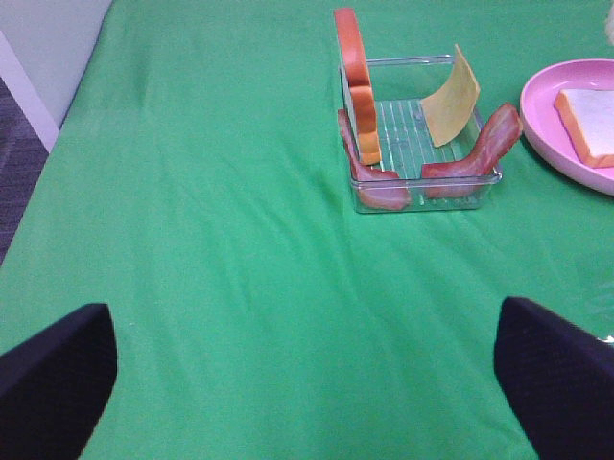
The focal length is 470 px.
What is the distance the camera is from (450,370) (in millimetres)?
359

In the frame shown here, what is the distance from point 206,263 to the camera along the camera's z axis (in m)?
0.43

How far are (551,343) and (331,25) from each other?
651mm

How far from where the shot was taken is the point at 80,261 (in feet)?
1.44

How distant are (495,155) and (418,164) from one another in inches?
3.38

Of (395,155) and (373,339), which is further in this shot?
(395,155)

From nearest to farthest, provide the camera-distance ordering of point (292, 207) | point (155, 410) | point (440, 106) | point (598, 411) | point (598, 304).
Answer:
point (598, 411)
point (155, 410)
point (598, 304)
point (292, 207)
point (440, 106)

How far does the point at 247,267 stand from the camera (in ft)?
1.40

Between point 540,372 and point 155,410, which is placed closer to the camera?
point 540,372

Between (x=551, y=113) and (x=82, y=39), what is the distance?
1.939 ft

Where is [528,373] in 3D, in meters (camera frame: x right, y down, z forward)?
(0.050, 0.037, 0.107)

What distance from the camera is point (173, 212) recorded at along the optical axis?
1.547 feet

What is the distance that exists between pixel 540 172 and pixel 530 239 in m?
0.09

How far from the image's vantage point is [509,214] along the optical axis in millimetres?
451

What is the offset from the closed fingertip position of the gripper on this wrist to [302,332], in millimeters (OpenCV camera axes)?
(-2, 68, 264)

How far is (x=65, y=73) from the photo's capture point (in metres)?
0.58

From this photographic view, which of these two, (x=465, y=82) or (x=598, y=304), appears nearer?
(x=598, y=304)

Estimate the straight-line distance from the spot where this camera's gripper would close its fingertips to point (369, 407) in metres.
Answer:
0.26

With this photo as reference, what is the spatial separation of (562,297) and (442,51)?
1.199ft

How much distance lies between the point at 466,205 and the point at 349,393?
21.2cm

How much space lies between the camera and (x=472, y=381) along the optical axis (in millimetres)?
353

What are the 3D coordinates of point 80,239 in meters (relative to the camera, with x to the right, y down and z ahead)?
(-0.215, 0.029, 0.456)

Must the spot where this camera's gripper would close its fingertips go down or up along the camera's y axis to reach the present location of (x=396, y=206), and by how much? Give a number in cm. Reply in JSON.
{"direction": "up", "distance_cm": 3.4}

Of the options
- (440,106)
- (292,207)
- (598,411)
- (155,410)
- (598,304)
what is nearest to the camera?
(598,411)

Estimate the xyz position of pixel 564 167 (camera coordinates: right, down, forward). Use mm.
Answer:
(252, -40, 464)

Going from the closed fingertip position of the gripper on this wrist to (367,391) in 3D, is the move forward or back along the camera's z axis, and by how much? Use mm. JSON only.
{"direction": "forward", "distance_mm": 231}

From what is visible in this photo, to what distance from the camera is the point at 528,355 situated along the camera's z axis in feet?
0.35
